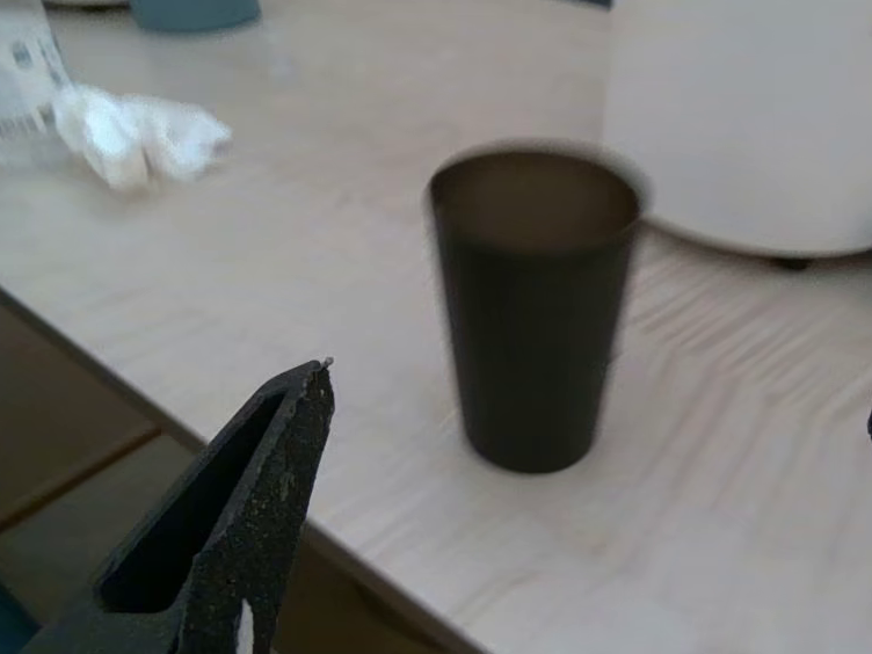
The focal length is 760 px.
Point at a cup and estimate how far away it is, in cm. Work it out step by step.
Position in the image: (535, 203)
Edges: (526, 144), (576, 460)
Span in pixels = √((576 - 526)² + (460 - 144)²) = 320 px
Physical span ≈ 13.0 cm
Depth = focal length × physical span / span in pixels = 760 × 13.0 / 320 = 30.9 cm
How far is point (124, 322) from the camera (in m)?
0.403
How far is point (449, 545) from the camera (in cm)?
29.6
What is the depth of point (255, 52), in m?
0.722
